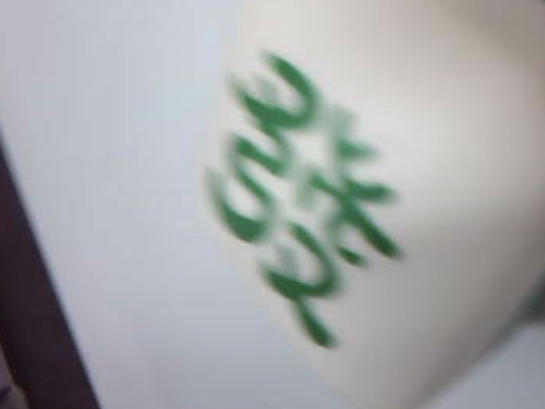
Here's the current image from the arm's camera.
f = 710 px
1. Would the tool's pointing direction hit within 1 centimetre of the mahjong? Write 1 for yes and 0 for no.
0
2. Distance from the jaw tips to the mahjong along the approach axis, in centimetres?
That'd be 3.7 centimetres.
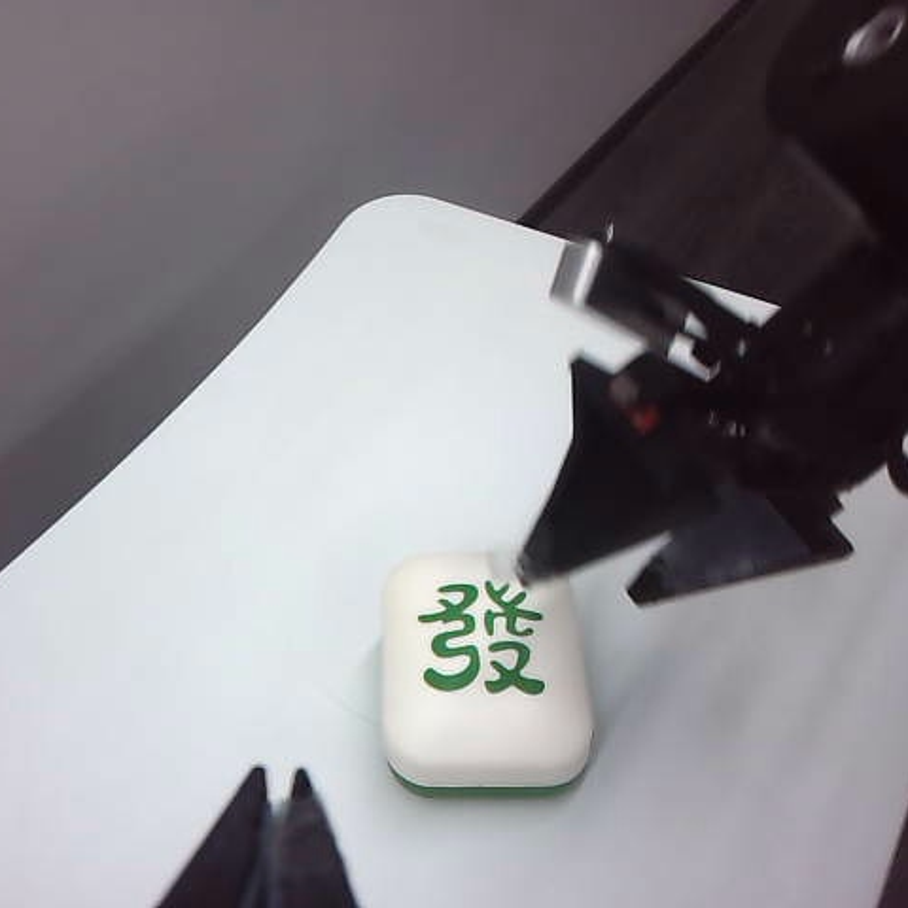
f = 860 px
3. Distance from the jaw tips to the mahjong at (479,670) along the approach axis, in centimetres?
That'd be 20.1 centimetres.
